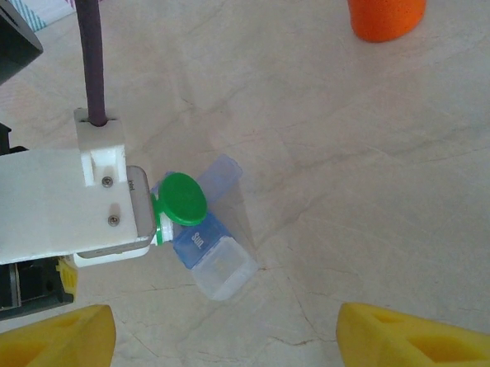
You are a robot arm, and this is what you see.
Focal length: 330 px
| lateral correction for the green cap at x=185, y=214 | left |
| TCP delta to the orange container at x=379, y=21 (centimetres; positive means left and up and forward) | (-11.4, 8.6, 20.6) |
| forward gripper travel left to the green cap at x=185, y=214 (centimetres) | 11.4 |
